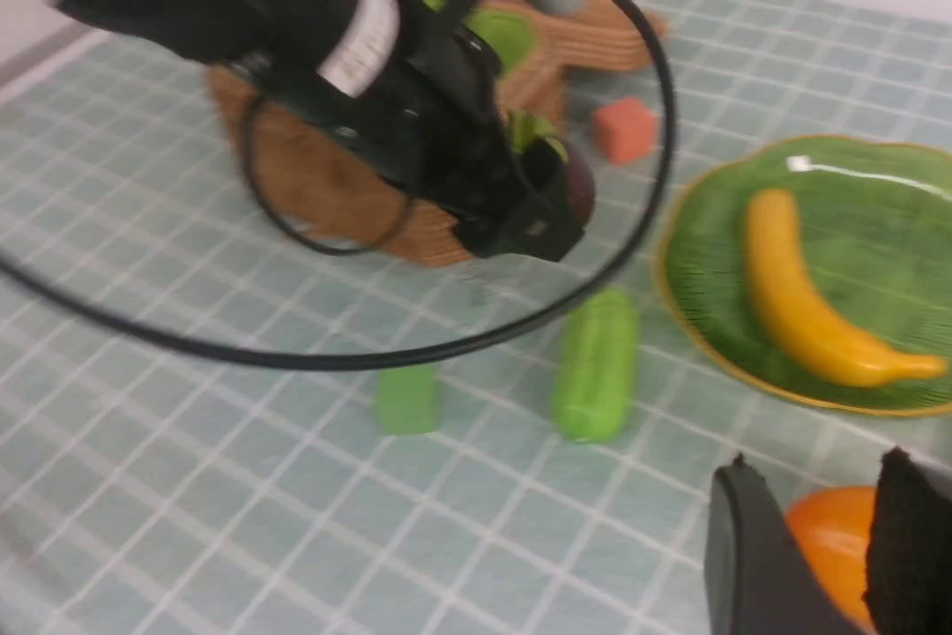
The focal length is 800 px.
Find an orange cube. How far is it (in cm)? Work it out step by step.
Location: (626, 127)
Edges: (613, 101), (639, 158)
Apparent size = √((639 − 613)² + (158 − 101)²) = 63 px
True size ≈ 5.2 cm
Depth = focal length × true size / apparent size = 800 × 5.2 / 63 = 66.0 cm
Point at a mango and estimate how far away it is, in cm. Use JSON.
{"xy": [832, 537], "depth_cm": 38.9}
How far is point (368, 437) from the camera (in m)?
0.522
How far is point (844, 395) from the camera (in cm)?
48.8
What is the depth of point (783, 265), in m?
0.516
